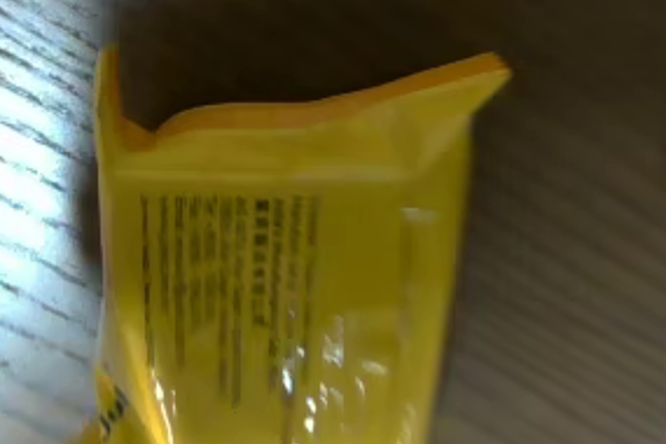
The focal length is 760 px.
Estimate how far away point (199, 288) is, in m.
0.097
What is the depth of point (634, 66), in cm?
12.0
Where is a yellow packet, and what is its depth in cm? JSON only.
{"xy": [283, 204], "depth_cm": 9.5}
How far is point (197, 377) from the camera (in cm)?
10.1
